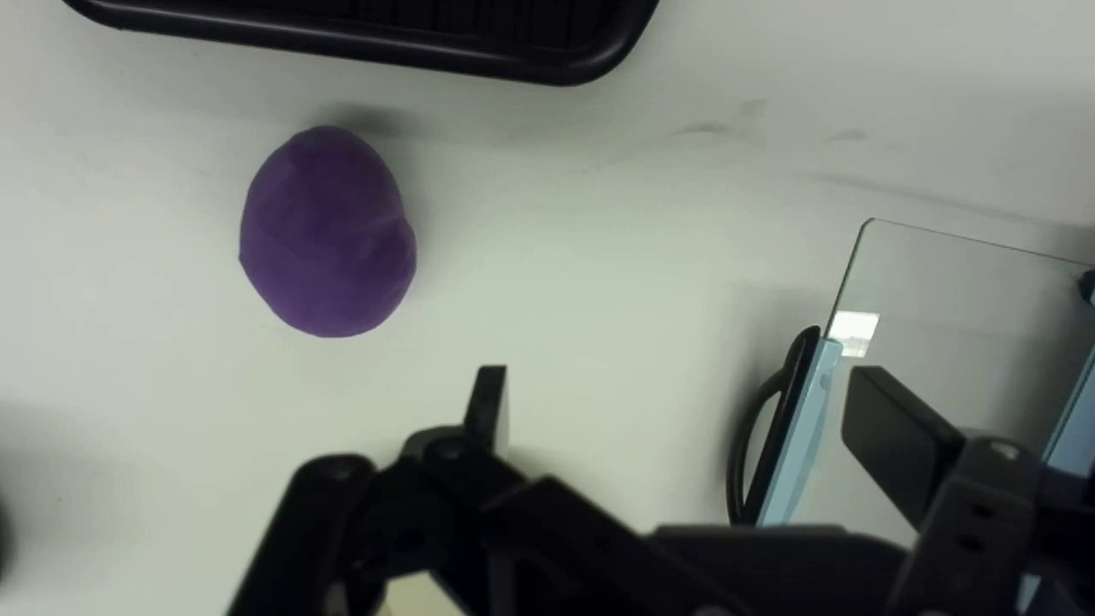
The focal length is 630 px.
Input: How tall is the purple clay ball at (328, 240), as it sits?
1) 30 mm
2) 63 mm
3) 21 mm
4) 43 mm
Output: 2
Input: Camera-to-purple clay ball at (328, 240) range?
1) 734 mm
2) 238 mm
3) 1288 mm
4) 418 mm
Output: 2
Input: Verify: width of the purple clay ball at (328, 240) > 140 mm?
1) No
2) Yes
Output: 1
